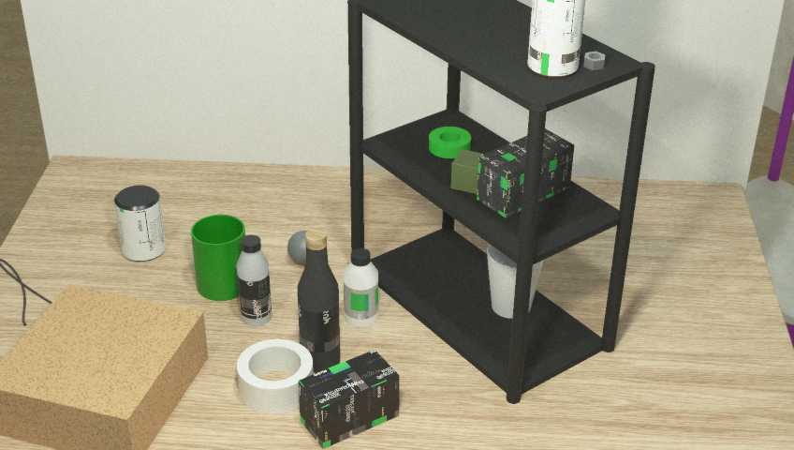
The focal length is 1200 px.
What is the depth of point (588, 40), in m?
1.636
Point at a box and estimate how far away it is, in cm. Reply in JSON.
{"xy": [509, 172], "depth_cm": 165.9}
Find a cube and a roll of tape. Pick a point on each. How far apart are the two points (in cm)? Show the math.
Cube: pixel (465, 172), depth: about 173.6 cm
Roll of tape: pixel (270, 362), depth: about 178.5 cm
Offset across the image: about 40.1 cm
Depth offset = 178.5 - 173.6 = 4.9 cm
Total distance = sqrt(offset across the image^2 + depth offset^2) = sqrt(40.1^2 + 4.9^2) = 40.4 cm
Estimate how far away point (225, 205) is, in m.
2.164
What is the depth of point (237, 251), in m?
1.898
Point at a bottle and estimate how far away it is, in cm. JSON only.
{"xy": [360, 290], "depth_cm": 184.4}
